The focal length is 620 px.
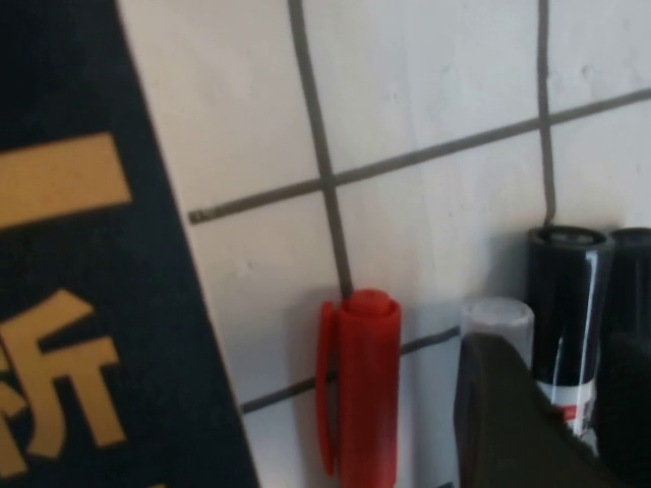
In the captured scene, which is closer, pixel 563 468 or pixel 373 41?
pixel 563 468

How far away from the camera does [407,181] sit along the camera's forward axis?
4.96 inches

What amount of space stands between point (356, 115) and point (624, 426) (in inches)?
2.81

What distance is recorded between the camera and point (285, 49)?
11.0 cm

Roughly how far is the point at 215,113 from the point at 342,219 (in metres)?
0.032

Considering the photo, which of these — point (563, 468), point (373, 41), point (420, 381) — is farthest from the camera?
point (420, 381)

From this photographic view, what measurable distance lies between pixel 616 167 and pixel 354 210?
0.068 metres

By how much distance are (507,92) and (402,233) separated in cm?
3.7

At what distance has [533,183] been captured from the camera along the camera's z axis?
13.8 centimetres

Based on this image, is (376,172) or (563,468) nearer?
(563,468)

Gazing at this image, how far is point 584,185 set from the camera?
145mm

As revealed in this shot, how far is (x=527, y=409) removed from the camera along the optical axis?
0.085 metres

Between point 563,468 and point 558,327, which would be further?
point 558,327

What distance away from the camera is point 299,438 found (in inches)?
5.22

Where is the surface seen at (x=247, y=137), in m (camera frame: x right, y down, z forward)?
(-0.014, -0.020, 0.111)

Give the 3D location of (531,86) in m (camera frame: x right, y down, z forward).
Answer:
(0.043, -0.035, 0.132)

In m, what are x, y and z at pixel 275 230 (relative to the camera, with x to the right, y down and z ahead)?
(-0.010, -0.004, 0.118)

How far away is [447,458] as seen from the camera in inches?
5.87

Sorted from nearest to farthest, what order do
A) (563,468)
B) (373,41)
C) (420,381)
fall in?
1. (563,468)
2. (373,41)
3. (420,381)

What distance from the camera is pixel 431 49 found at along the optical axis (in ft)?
0.400

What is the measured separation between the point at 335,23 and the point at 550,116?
0.053m

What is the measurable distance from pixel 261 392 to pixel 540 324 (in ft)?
0.197

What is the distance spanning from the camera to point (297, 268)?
4.85 inches
